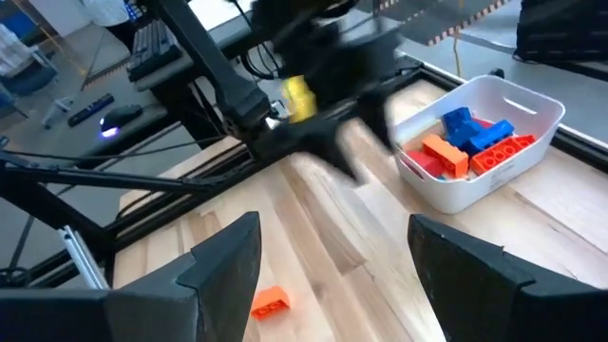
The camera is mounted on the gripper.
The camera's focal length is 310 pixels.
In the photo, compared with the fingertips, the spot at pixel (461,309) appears lower.
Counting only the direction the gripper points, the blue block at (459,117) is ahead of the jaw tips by 36.1 cm.
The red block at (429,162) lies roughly 34.8 cm from the fingertips.
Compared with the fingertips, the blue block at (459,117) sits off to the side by 21.3 cm right.
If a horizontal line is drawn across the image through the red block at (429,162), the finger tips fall below it.
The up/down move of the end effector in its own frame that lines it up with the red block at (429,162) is 7.8 cm down.
